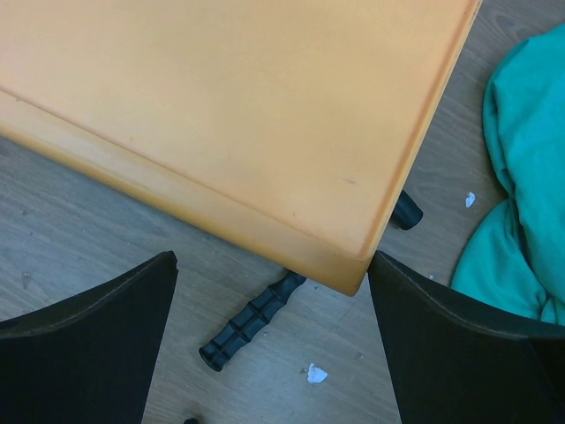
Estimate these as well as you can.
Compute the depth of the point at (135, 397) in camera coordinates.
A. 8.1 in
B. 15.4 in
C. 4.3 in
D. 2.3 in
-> C
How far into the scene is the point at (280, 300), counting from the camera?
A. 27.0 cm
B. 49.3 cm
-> A
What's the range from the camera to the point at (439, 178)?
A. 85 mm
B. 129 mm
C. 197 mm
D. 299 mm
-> D
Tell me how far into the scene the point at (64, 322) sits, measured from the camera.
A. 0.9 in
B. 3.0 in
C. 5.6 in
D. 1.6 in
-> B
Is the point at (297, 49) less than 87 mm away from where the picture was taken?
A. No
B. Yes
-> A
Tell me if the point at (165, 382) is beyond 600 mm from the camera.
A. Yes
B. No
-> B
